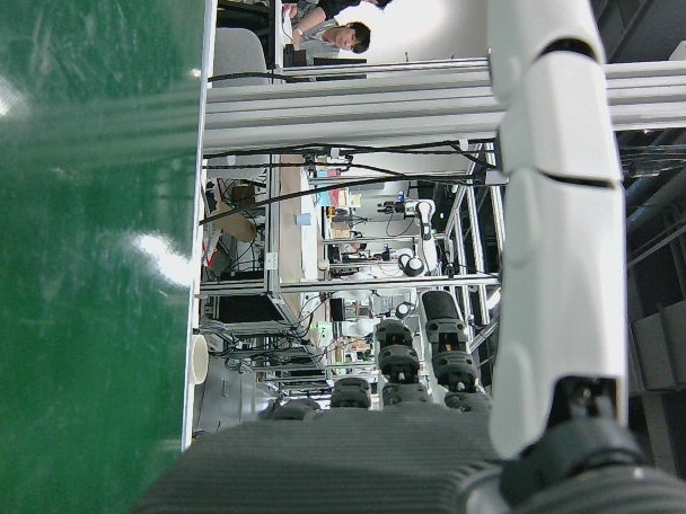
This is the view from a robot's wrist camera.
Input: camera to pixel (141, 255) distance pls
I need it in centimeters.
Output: 27.1 centimeters or so.
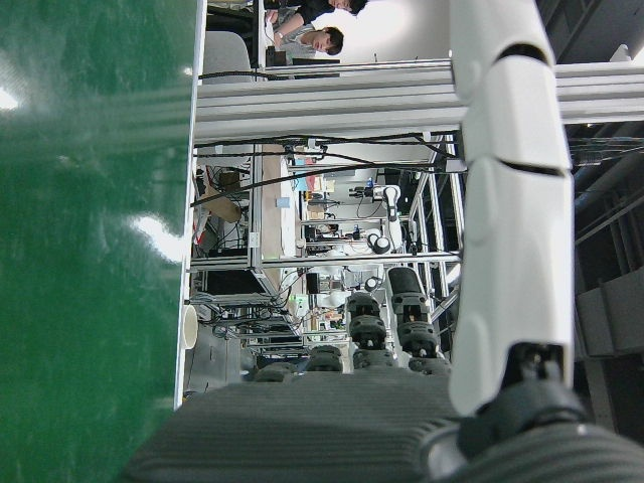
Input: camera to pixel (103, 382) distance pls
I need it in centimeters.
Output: 22.0 centimeters or so.
